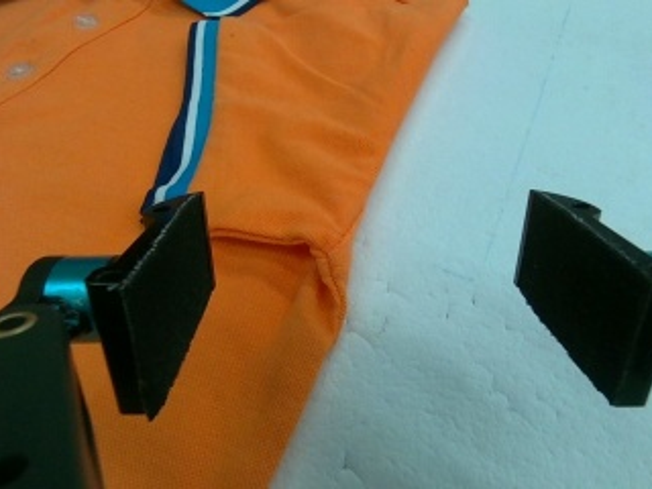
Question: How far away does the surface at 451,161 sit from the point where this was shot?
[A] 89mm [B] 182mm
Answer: [B] 182mm

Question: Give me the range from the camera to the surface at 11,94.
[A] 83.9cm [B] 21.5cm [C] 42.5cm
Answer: [B] 21.5cm

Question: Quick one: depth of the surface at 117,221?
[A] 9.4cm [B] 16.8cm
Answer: [B] 16.8cm

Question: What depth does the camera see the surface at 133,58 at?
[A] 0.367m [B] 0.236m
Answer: [B] 0.236m

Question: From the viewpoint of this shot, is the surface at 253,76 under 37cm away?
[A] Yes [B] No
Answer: [A] Yes

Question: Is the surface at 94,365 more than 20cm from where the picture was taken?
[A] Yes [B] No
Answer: [B] No

